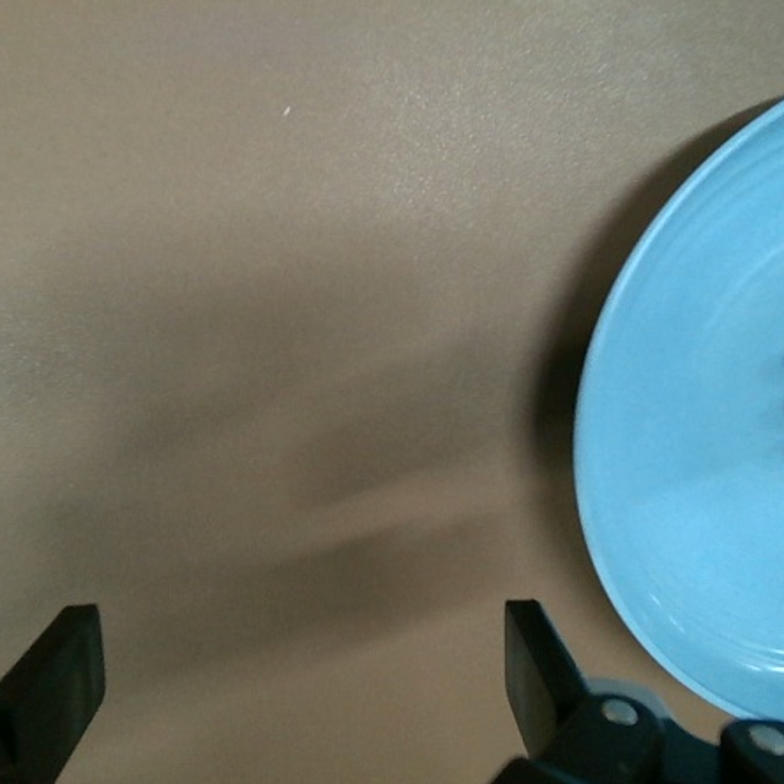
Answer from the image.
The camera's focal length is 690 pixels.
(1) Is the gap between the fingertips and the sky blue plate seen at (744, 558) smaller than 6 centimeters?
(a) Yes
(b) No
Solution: (b) No
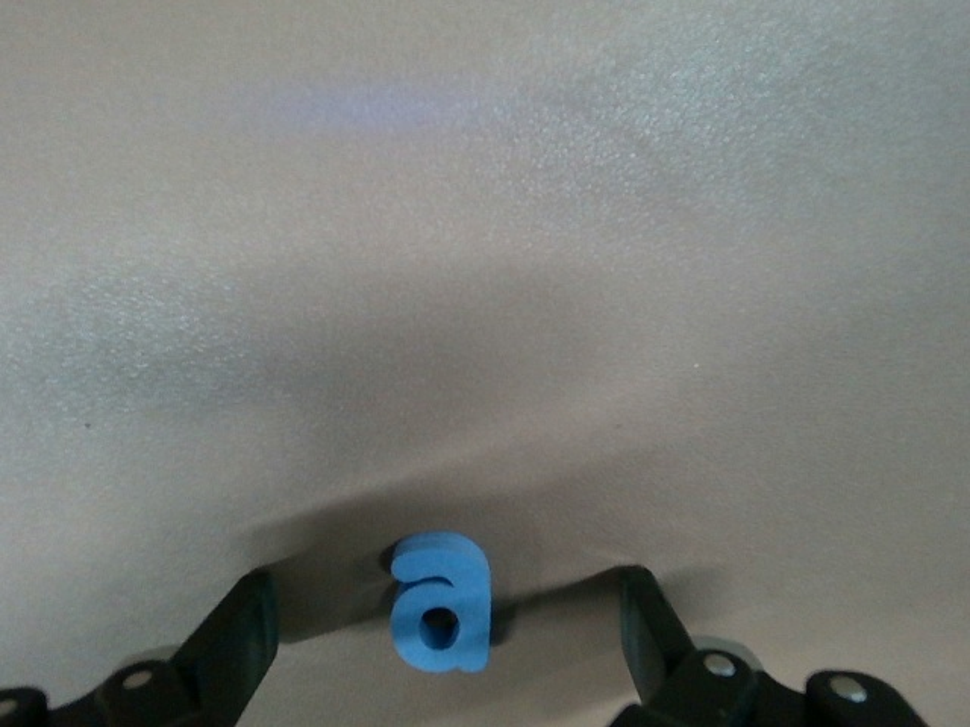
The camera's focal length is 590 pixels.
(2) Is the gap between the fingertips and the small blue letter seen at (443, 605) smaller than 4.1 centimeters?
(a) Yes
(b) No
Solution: (a) Yes
